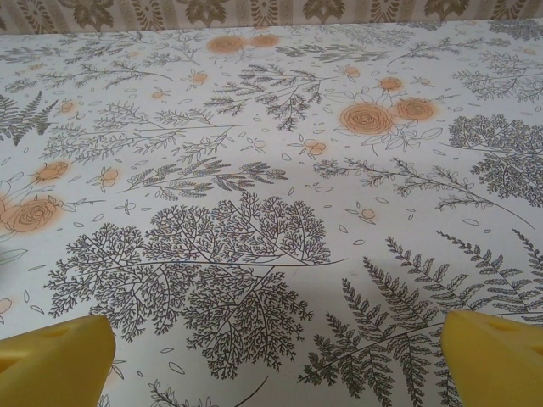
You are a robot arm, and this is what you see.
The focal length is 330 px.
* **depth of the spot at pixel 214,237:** 193mm
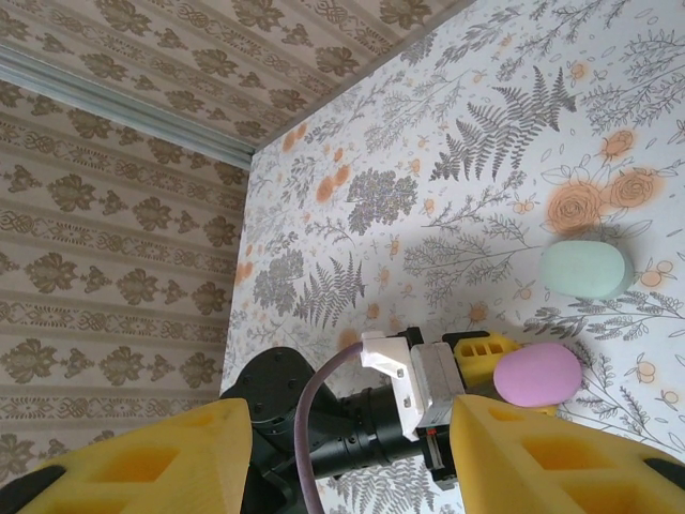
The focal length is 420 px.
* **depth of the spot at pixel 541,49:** 385mm
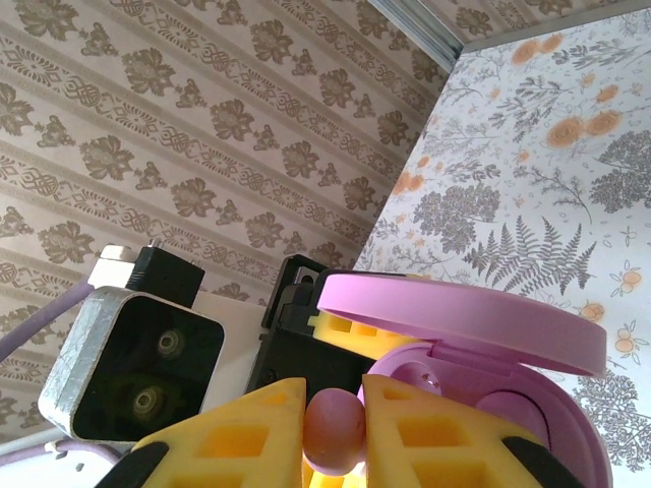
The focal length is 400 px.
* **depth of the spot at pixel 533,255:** 438mm
